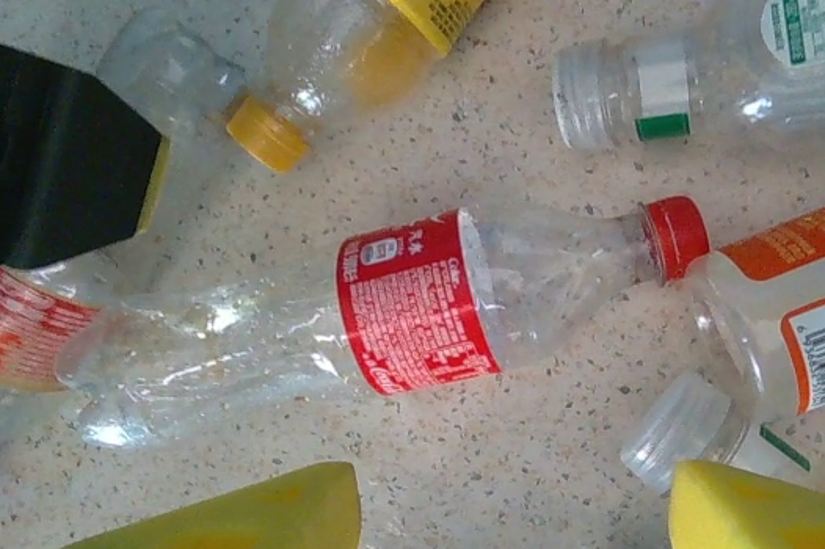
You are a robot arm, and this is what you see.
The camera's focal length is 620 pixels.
### Which side of the gripper, from the camera's view, would a correct description put the red cap near <675, 226> on, left or right?
right

### Which direction, left or right, would the orange-yellow bottle near <381, 3> need to go to end up on the other side of the red cap near <675, 226> as seen by the camera?
right

